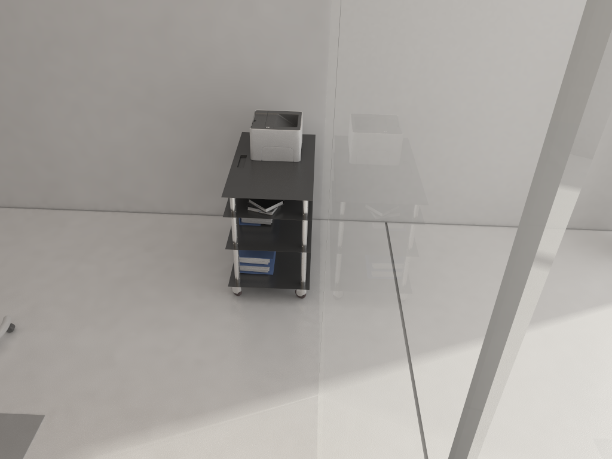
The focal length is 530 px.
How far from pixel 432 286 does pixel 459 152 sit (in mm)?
86

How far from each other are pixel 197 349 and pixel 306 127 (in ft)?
6.23

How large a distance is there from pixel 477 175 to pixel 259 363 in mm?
3194

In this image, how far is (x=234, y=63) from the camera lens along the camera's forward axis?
12.8 ft

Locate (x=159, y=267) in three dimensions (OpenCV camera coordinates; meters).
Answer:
(-1.12, 0.29, 4.05)

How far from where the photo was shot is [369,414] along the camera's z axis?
23.4 inches

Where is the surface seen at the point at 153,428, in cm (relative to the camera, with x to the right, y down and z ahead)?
(-83, 108, 289)

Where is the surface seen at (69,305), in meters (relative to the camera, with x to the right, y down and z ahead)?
(-1.64, 0.53, 3.67)

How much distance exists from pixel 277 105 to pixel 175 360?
2.02 metres

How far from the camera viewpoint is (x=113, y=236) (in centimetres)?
437

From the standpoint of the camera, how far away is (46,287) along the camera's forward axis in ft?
12.5

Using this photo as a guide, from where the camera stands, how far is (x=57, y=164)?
443cm

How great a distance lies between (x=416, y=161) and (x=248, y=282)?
134 inches

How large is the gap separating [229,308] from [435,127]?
3.48m

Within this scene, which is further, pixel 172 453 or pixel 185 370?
pixel 185 370

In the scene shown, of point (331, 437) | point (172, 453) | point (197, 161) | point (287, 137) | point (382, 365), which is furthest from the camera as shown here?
point (197, 161)

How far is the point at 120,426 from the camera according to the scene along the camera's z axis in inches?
114

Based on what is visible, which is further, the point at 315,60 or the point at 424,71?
the point at 315,60

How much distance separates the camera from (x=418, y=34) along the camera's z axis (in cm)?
39

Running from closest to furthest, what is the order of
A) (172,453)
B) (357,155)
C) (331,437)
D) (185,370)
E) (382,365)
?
(382,365) < (357,155) < (331,437) < (172,453) < (185,370)

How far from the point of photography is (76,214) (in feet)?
15.2

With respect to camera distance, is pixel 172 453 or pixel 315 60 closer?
pixel 172 453

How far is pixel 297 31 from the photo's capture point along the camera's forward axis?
12.4ft
